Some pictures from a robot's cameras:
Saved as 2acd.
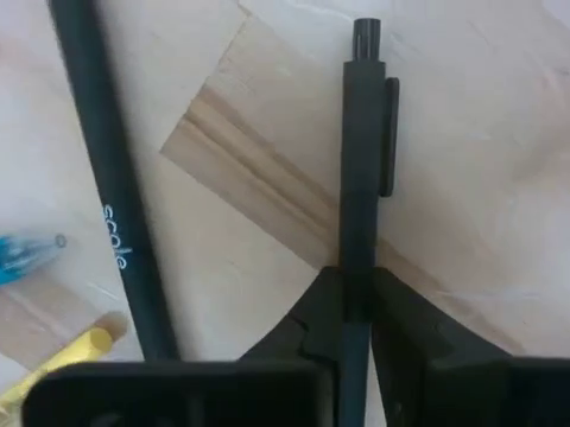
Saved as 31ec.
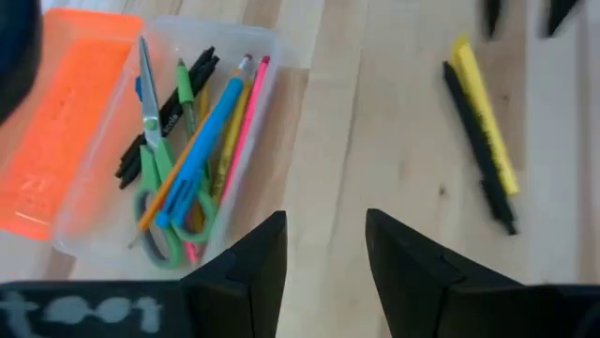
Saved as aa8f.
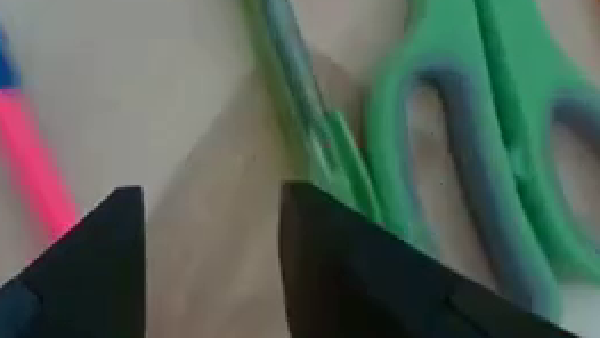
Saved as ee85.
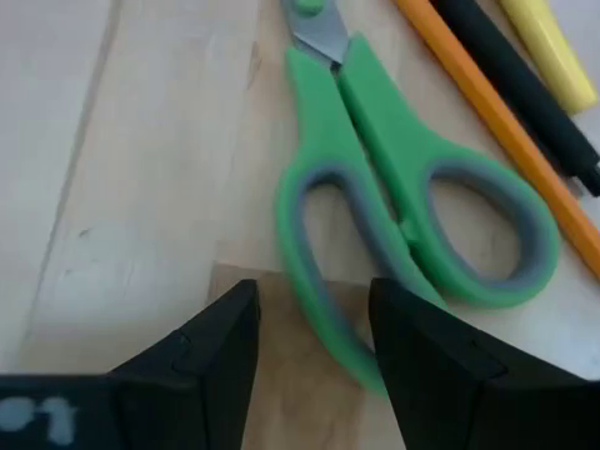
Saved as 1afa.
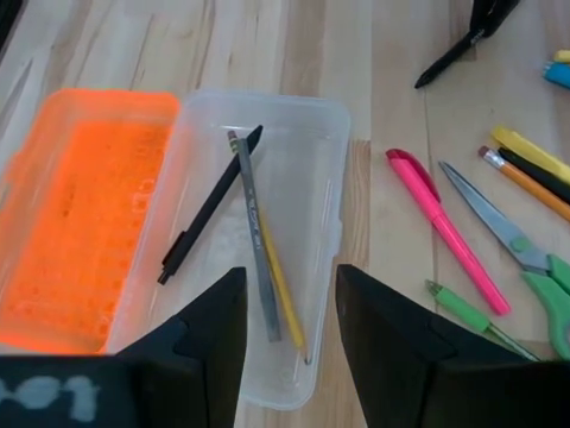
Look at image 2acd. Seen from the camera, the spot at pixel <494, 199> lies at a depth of 10cm.
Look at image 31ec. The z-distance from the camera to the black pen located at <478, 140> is 23cm.
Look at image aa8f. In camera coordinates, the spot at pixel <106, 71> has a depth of 15cm.
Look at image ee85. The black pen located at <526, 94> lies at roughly 12cm from the camera.
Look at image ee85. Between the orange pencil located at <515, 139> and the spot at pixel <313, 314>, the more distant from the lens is the orange pencil located at <515, 139>.
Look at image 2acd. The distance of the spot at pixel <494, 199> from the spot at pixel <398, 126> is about 3cm.
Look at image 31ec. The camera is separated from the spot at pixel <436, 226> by 22cm.
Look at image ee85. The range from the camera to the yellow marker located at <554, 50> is 13cm.
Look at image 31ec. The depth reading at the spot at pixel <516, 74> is 24cm.
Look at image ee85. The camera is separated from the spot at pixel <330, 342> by 10cm.
